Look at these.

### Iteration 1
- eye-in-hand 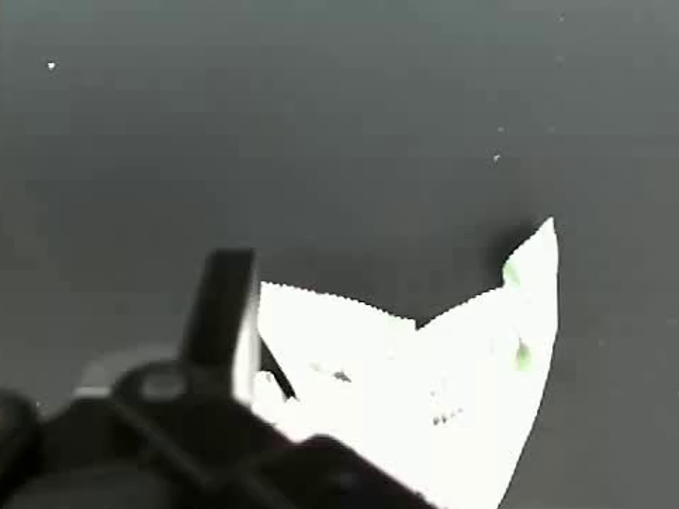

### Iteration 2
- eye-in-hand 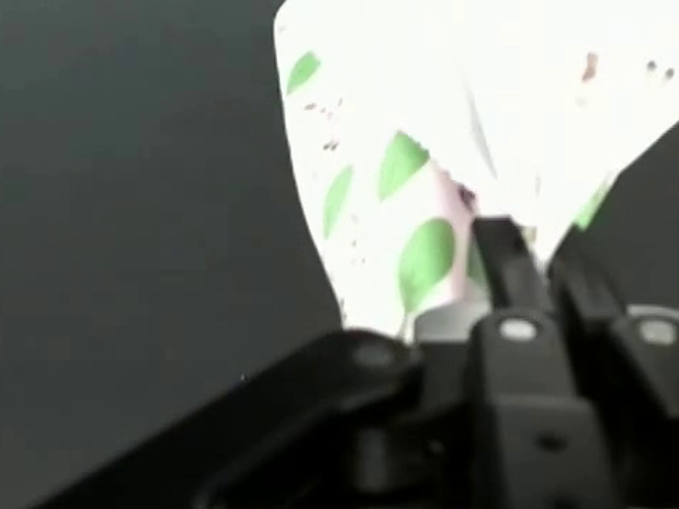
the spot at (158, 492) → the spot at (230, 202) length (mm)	432
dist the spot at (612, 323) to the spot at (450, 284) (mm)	40
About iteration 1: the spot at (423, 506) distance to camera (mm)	91
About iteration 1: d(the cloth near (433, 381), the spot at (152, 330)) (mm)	134
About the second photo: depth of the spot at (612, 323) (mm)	134
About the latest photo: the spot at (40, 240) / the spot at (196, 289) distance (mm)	85
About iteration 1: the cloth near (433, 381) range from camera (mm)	495
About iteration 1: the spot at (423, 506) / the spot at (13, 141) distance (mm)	390
